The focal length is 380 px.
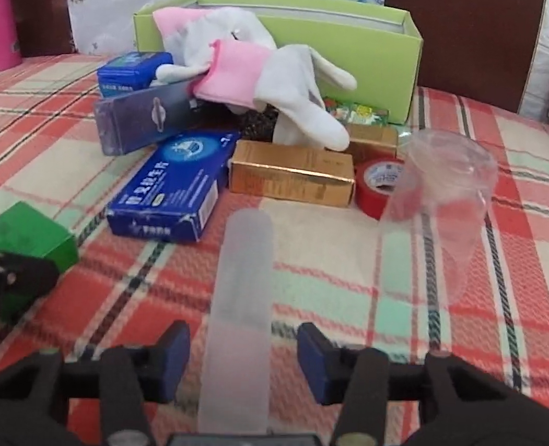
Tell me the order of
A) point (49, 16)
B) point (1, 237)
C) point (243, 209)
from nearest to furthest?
point (1, 237)
point (243, 209)
point (49, 16)

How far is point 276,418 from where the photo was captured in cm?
13.5

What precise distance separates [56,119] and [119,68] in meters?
0.104

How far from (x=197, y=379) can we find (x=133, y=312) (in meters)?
0.053

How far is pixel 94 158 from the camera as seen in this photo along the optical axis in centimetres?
28.4

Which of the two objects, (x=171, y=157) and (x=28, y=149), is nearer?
(x=171, y=157)

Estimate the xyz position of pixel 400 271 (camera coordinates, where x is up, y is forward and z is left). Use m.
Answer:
(-0.027, 0.211, -0.072)

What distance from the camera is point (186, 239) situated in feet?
0.681

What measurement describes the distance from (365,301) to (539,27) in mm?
444

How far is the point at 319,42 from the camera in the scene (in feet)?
1.026

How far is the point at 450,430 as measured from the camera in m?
0.056

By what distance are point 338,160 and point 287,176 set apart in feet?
0.124

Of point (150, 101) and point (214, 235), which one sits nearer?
point (214, 235)

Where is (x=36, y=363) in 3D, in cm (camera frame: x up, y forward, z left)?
(-3.2, 7.3, 5.4)

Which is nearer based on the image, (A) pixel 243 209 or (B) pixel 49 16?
(A) pixel 243 209

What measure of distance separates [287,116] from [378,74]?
13.2cm

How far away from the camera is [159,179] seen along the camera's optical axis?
228 mm

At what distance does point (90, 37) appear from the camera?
1.738 feet

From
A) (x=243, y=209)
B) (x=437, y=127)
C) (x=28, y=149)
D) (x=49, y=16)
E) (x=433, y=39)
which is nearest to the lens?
(x=243, y=209)

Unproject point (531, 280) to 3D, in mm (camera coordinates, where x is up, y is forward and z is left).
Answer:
(-35, 212, -169)

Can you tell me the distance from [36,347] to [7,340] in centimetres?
1.9

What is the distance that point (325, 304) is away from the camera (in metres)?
0.190

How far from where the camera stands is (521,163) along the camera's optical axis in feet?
1.036
